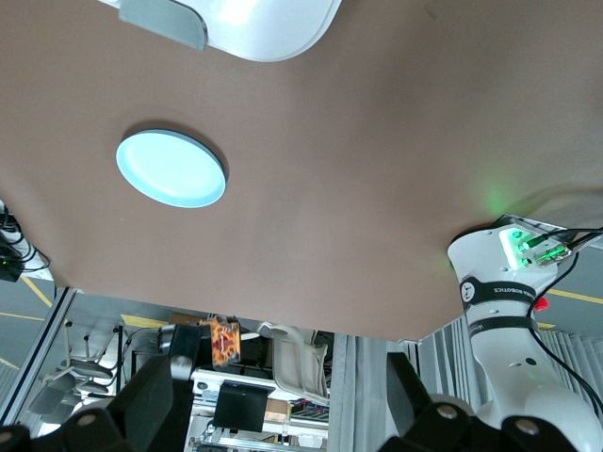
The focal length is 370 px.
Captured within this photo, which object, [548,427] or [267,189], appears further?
[267,189]

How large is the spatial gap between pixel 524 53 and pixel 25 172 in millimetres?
842

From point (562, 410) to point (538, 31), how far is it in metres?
0.478

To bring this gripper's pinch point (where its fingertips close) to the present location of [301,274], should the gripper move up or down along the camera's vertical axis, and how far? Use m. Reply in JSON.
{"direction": "down", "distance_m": 0.061}

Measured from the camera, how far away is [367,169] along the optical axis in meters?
0.611

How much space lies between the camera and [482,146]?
0.552 meters

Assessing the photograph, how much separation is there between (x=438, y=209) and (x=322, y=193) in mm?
221

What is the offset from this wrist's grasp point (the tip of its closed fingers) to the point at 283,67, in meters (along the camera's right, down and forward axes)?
(-0.016, -0.267, 0.307)

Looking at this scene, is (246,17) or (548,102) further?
(548,102)

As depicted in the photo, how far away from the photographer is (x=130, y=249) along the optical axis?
0.902 meters

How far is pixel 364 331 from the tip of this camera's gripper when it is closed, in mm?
1157

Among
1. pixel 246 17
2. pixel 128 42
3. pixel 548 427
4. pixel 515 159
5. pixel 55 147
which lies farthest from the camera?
pixel 55 147

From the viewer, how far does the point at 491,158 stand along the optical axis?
0.570 meters

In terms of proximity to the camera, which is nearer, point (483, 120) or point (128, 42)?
point (128, 42)

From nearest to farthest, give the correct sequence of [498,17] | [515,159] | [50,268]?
[498,17]
[515,159]
[50,268]

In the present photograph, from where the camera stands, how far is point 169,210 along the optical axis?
2.479 feet

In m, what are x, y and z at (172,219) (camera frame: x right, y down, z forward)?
(-0.281, -0.016, 0.784)

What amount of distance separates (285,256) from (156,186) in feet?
1.090

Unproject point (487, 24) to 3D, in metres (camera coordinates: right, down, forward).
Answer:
(0.208, -0.230, 0.407)

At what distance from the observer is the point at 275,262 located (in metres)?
0.899

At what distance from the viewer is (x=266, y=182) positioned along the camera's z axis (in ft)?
2.162

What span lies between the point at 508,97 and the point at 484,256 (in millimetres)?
309

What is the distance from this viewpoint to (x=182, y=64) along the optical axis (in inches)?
18.84

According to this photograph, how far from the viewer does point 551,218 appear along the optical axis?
0.681 metres

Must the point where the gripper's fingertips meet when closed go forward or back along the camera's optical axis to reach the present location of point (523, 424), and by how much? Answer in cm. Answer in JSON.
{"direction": "back", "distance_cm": 6.7}

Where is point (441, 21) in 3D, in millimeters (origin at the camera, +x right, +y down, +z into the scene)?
(156, -234, 409)

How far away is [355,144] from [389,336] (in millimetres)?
910
